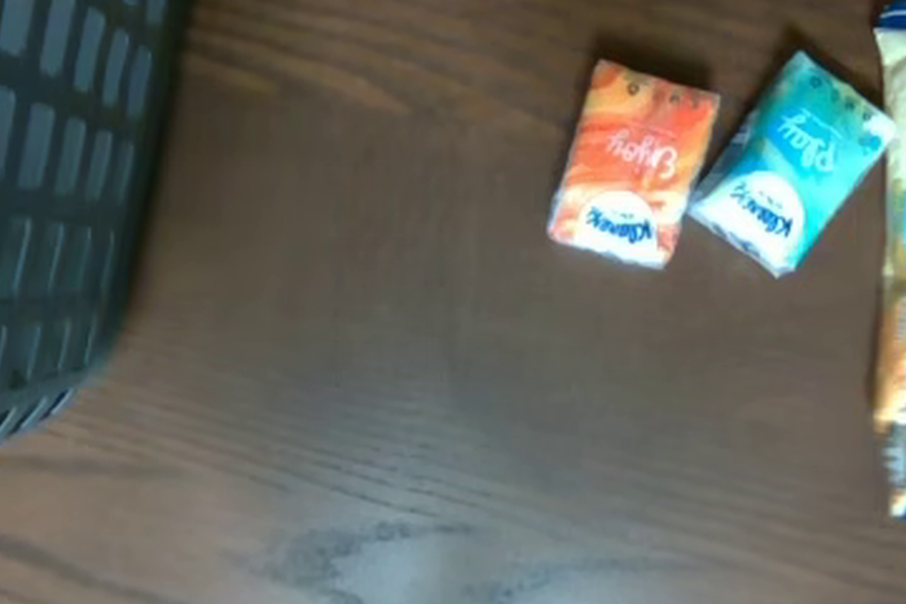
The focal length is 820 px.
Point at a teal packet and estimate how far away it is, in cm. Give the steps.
Position in the image: (811, 139)
Opposite edges: (735, 244), (850, 86)
Apparent size = √((850 − 735)² + (244 − 86)²) = 195 px
Actual size ≈ 7.8 cm
Depth = focal length × actual size ÷ apparent size = 820 × 7.8 ÷ 195 = 32.8 cm
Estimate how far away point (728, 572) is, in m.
0.384
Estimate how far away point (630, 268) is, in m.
0.368
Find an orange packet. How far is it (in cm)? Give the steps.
Position in the image: (645, 129)
Opposite edges: (606, 253), (660, 78)
Apparent size = √((660 − 606)² + (253 − 78)²) = 183 px
Actual size ≈ 7.3 cm
Depth = focal length × actual size ÷ apparent size = 820 × 7.3 ÷ 183 = 32.7 cm
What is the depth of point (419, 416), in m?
0.382
